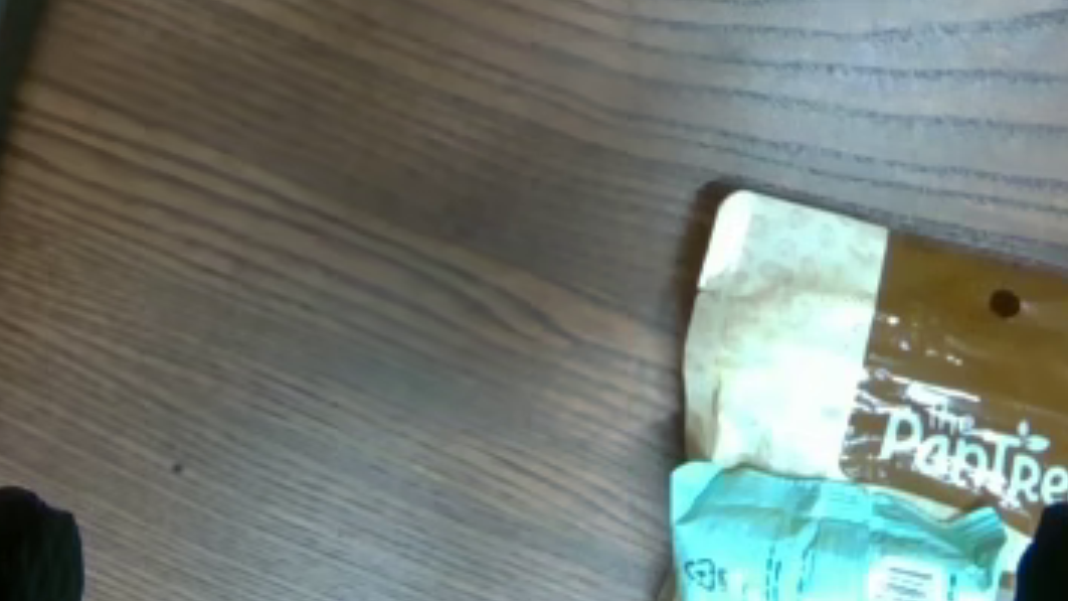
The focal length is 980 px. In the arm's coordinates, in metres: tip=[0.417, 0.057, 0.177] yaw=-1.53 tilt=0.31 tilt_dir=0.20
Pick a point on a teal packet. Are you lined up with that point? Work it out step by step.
Teal packet: at (837, 587)
Spot straight below the gripper: (566, 224)
Gap right in the image ≈ 0.068 m
Gap up in the image ≈ -0.080 m
Image right, in the arm's axes = (cos(yaw), sin(yaw)) = (cos(-1.53), sin(-1.53)) = (0.041, -0.999)
Image up, in the arm's axes = (-sin(yaw), cos(yaw)) = (0.999, 0.041)
Move = gap right × image right + gap up × image up = 0.068 × (0.041, -0.999) + (-0.080) × (0.999, 0.041) = (-0.077, -0.071) m
Target = tip + move = (0.417, 0.057) + (-0.077, -0.071) = (0.340, -0.014) m
Length of the move = √((-0.077)² + (-0.071)²) = 0.105 m
Lined up (within 0.02 m)? 0.105 ≥ 0.02, so no
